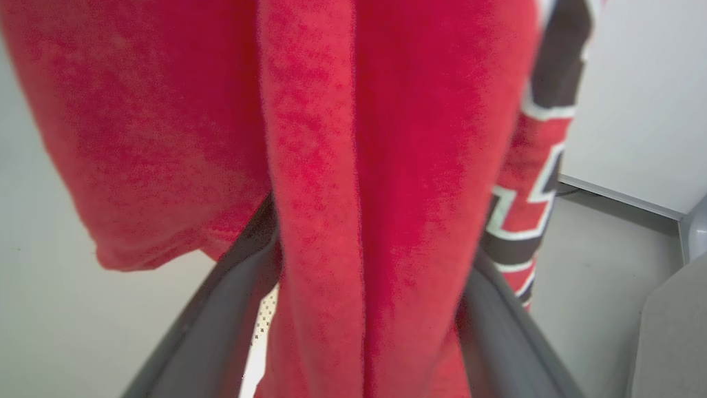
pixel column 650, row 36 z distance from camera - 0.426 m
estimated depth of pixel column 647, row 96 - 0.477 m
pixel column 166, row 297 range from camera - 0.593 m
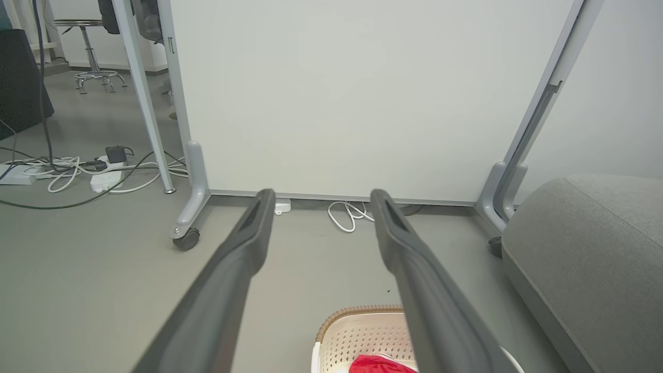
pixel column 368, row 98 z distance from camera - 0.672 m
estimated depth of pixel column 488, row 238 - 0.832 m
pixel column 257, row 231 range from camera - 0.086 m
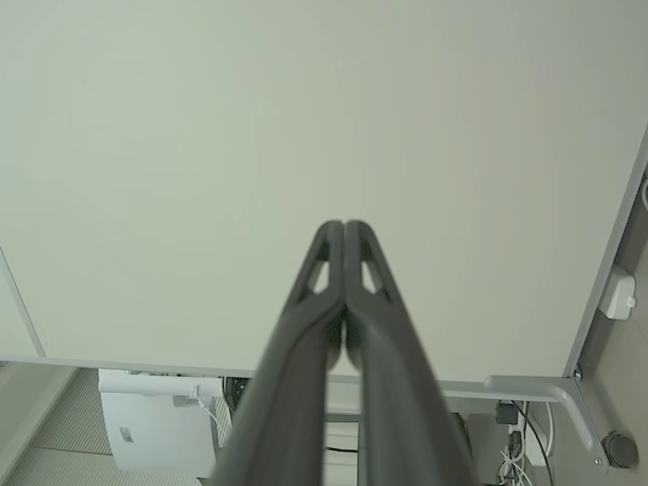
pixel column 528, row 357 z distance from camera - 0.937 m
estimated depth of pixel column 177, row 139 - 0.732 m
pixel column 329, row 50 range from camera - 0.635 m
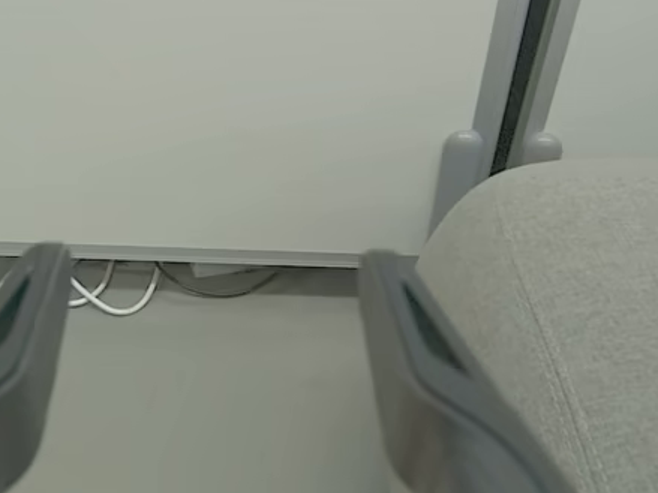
pixel column 433, row 111 z distance from camera - 0.759 m
estimated depth of pixel column 278, row 102 - 0.739 m
pixel column 333, row 378 range from camera - 0.797 m
